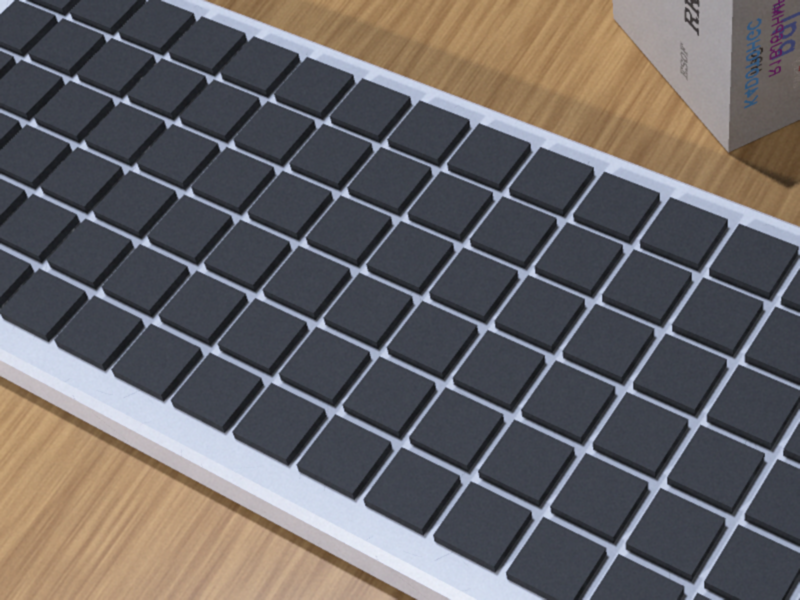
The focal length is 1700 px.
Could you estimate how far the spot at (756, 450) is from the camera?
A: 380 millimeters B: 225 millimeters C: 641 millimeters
A

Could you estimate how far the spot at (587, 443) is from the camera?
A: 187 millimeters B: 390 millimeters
B

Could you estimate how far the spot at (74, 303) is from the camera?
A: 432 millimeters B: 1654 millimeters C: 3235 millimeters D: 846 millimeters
A

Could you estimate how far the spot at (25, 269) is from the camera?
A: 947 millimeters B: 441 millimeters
B

